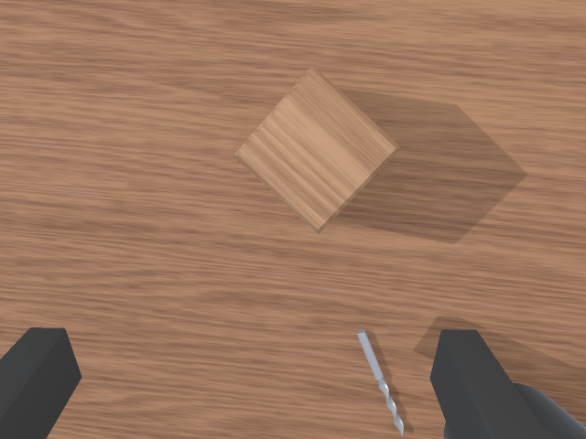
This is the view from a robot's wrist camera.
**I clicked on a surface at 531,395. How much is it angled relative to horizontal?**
83 deg

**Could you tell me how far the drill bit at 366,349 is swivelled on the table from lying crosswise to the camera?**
67 deg

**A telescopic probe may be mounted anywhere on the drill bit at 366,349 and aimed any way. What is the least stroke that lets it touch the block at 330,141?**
5.8 centimetres

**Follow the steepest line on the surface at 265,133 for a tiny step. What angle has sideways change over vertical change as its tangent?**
89 deg

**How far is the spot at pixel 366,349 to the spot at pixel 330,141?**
10.4 centimetres

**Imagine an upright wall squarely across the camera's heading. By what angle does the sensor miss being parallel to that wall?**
80 deg

